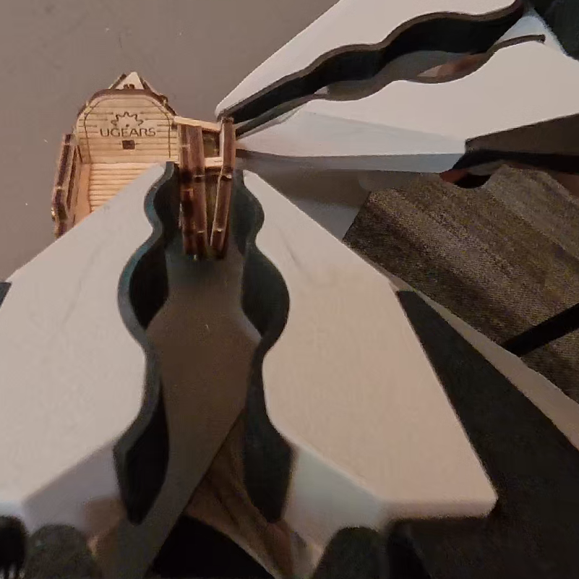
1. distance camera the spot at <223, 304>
17.1 centimetres.
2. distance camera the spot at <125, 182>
14.2 centimetres.
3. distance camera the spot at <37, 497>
6.4 centimetres.
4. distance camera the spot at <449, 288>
139.5 centimetres.
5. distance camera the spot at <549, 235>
169.9 centimetres.
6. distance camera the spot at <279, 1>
26.4 centimetres.
